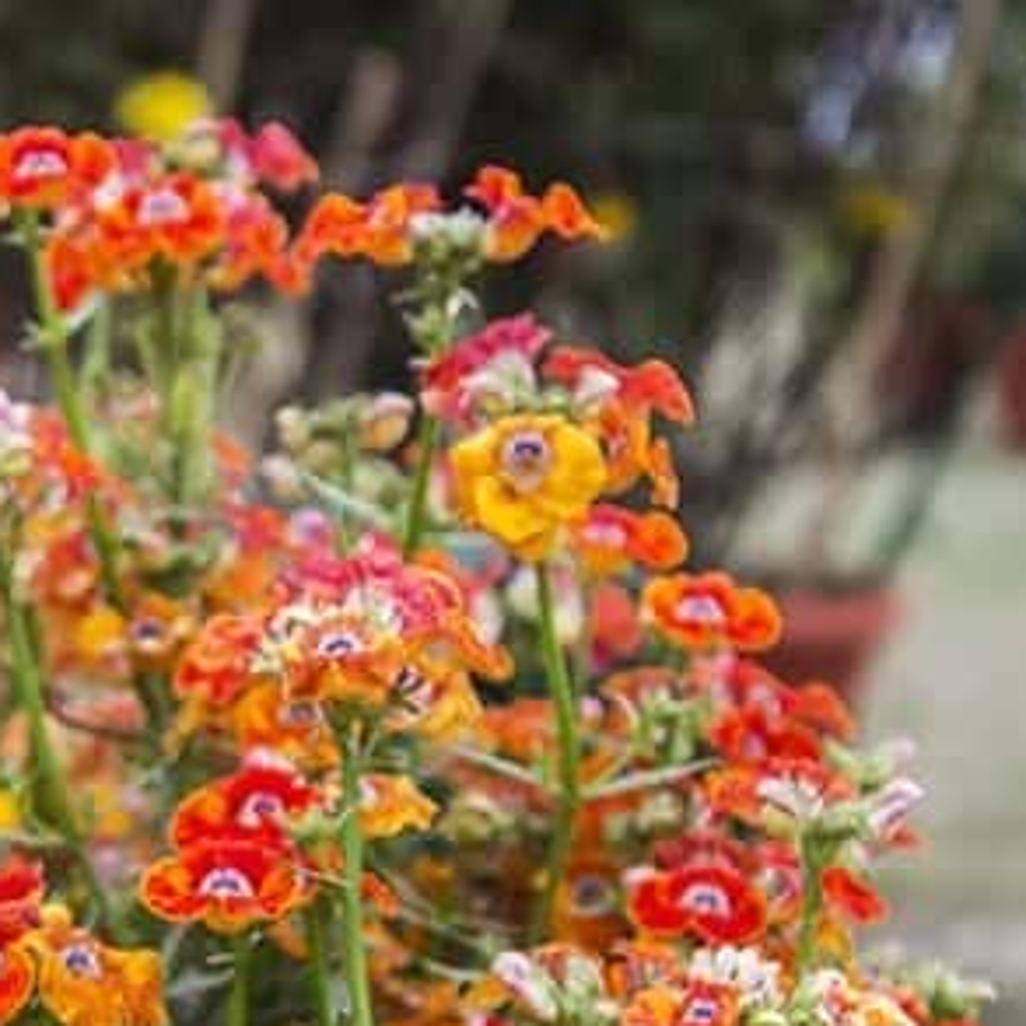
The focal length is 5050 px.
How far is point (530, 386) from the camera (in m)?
0.786
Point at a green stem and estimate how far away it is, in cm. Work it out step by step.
Position in the image: (562, 751)
Edge pixels: (551, 562), (551, 933)
Size in the image = 933 - 562 = 371 px
Actual size ≈ 5.9 cm
Depth = focal length * actual size / size in the image = 5050 * 5.9 / 371 = 80.3 cm
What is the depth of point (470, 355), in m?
0.804
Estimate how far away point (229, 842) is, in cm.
74.6
